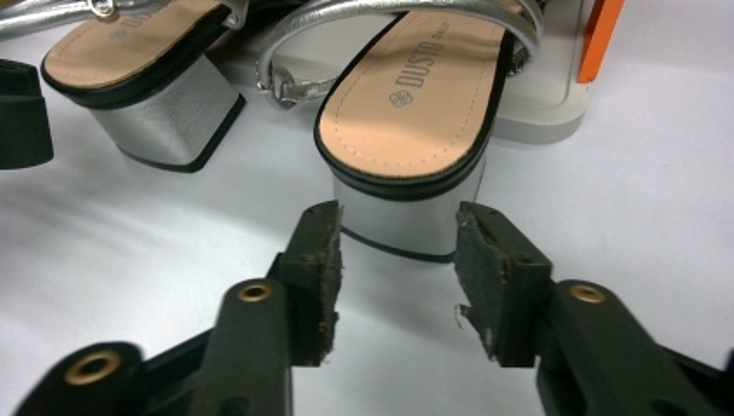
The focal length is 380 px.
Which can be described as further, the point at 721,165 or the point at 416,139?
the point at 721,165

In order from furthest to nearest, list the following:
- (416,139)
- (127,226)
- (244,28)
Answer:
1. (244,28)
2. (127,226)
3. (416,139)

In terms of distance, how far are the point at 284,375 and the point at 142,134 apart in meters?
0.150

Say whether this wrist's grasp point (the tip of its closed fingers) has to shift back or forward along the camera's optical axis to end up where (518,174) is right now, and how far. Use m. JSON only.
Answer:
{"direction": "forward", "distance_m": 0.046}

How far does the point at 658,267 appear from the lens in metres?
0.132

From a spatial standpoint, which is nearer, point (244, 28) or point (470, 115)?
point (470, 115)

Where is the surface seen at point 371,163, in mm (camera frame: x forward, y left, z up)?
(107, -1, 12)

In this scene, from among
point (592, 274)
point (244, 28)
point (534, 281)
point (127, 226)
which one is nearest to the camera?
point (534, 281)

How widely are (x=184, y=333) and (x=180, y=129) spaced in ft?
0.287

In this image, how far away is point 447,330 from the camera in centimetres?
12.9

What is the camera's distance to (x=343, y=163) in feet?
0.354

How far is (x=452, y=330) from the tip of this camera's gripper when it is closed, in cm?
4.4

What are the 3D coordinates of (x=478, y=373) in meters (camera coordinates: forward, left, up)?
(0.121, -0.036, -0.053)

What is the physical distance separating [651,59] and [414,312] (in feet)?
0.570

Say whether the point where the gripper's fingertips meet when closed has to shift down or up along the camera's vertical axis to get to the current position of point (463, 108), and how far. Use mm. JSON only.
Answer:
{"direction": "up", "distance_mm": 37}

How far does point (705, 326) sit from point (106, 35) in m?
0.247

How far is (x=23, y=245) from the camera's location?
167mm

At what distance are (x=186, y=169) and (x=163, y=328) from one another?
0.242 ft

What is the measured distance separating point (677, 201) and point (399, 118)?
11.7 cm

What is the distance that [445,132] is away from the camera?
0.111 metres

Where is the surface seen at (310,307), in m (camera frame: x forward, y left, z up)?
(0.074, 0.011, -0.020)

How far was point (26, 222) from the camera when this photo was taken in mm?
173

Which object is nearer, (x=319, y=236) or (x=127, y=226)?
(x=319, y=236)

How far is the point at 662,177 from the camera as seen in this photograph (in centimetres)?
15.0

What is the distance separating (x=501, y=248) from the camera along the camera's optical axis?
2.91 inches

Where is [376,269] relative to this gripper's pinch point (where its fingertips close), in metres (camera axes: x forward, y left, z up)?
(0.031, 0.005, -0.017)

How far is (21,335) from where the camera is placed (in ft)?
0.473
